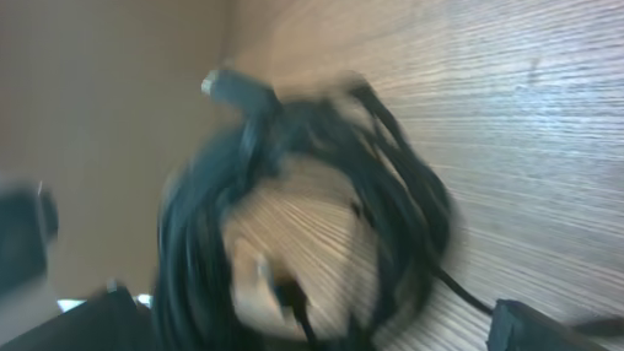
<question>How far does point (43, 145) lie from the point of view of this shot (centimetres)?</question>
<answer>70.5 cm</answer>
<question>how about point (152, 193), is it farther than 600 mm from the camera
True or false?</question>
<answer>True</answer>
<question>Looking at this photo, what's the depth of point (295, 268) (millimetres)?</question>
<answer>459 mm</answer>
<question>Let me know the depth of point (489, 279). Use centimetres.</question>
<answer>22.1 cm</answer>
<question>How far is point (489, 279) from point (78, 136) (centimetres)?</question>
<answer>74.2 cm</answer>
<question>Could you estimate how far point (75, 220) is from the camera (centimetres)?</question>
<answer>73.9 cm</answer>
